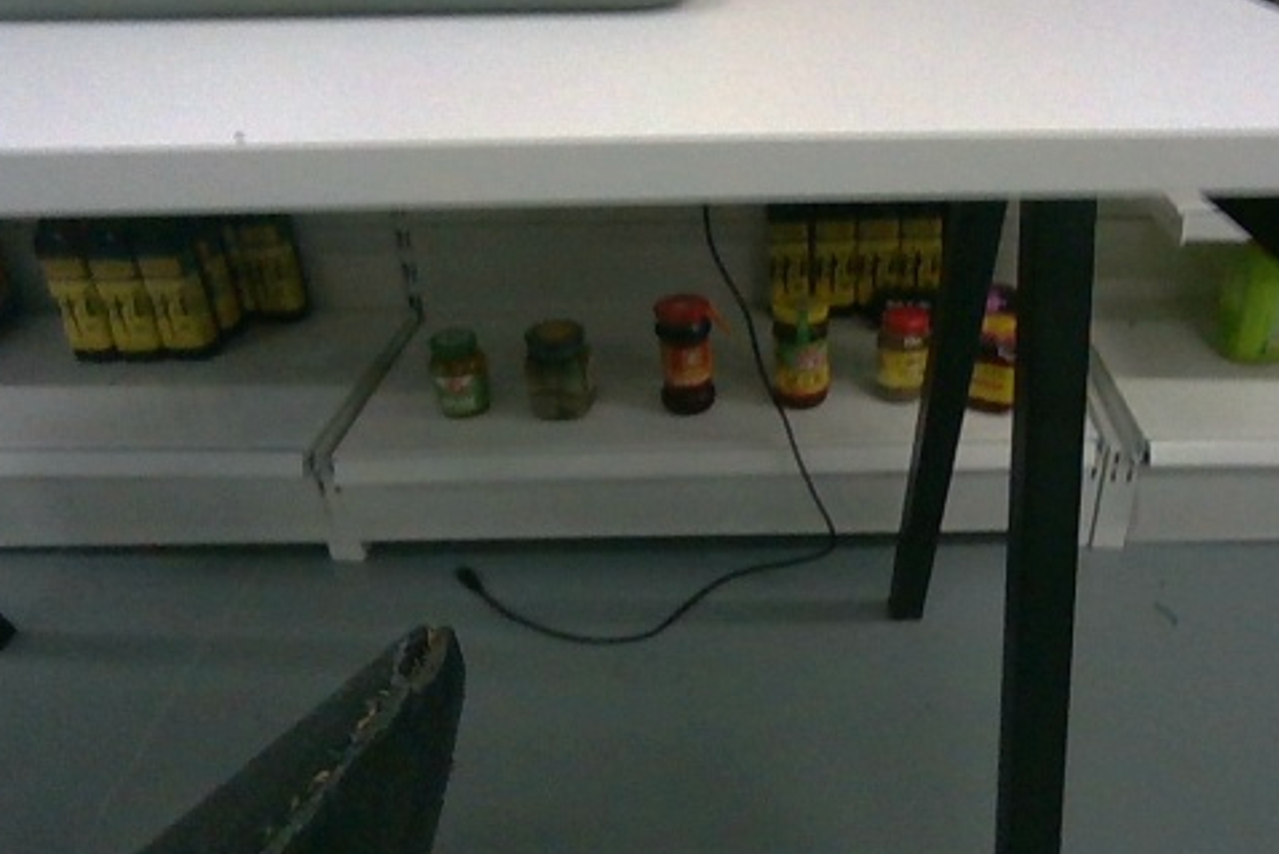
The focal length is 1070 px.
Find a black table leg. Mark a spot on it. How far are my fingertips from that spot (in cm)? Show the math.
Where the fingertips would meet: at (891, 658), depth ≈ 10.1 cm
Black table leg: at (1055, 250), depth ≈ 58.6 cm
Forward = object depth − fingertip depth = 58.6 − 10.1 = 48.5 cm
Right of the fingertips ≈ 13.3 cm
Down from the fingertips ≈ -11.4 cm
Straight-line distance = √(forward² + right² + down²) = √(48.5² + 13.3² + (-11.4)²) = 51.6 cm
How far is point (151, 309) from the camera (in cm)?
139.0
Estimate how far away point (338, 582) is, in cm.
130.1
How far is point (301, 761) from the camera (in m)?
0.078
